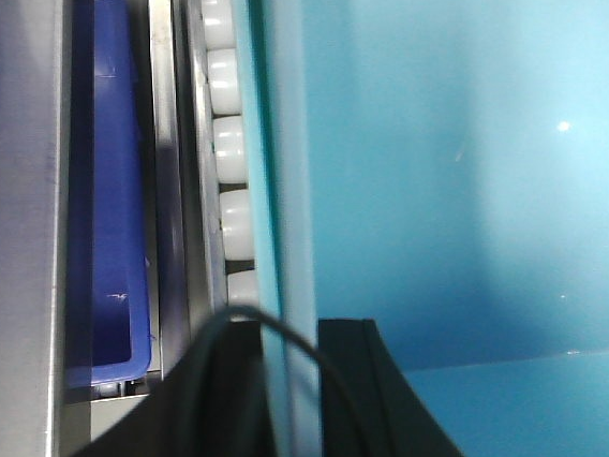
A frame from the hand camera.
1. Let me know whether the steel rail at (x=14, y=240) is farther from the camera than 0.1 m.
yes
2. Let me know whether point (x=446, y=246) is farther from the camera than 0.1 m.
yes
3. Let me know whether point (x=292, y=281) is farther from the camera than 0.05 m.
yes
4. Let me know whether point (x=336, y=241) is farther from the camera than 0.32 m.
no
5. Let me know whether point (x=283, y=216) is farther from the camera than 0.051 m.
yes
